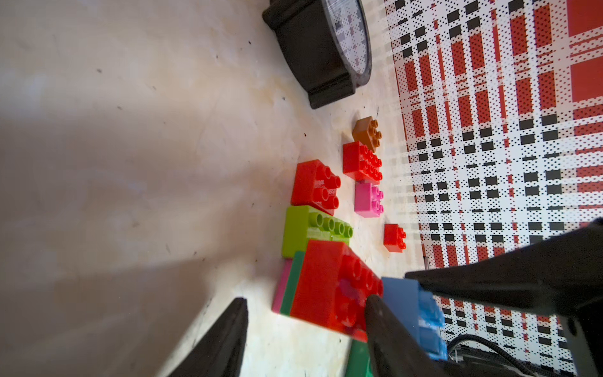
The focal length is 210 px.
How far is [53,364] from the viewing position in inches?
2.56

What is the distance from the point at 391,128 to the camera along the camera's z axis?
42.6cm

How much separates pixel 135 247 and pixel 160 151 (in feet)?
0.121

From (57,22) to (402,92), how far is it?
0.650 m

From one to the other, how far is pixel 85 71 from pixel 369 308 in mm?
133

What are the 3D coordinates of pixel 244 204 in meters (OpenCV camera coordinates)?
(-0.033, 0.009, 0.124)

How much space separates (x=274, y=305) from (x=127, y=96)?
0.410 ft

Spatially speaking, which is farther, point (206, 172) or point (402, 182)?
point (402, 182)

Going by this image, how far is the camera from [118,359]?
0.251ft

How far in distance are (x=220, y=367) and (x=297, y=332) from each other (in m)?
0.092

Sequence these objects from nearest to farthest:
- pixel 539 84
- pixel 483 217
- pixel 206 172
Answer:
pixel 206 172, pixel 539 84, pixel 483 217

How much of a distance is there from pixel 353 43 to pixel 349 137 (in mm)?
89

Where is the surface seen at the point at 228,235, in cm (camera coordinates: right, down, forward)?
(-3.9, 2.3, 11.5)

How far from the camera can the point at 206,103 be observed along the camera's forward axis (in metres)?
0.110

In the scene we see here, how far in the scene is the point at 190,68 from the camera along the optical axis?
105mm

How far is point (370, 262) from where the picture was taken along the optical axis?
0.885 feet

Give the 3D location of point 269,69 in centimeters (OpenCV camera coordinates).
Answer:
(-2.3, -7.9, 15.1)

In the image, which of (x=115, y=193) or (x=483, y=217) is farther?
(x=483, y=217)

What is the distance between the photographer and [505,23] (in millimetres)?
441

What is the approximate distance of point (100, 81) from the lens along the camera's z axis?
7.8 cm

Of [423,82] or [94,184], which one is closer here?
[94,184]

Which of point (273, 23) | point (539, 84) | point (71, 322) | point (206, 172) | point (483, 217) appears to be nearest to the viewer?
point (71, 322)

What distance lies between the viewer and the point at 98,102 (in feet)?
0.252
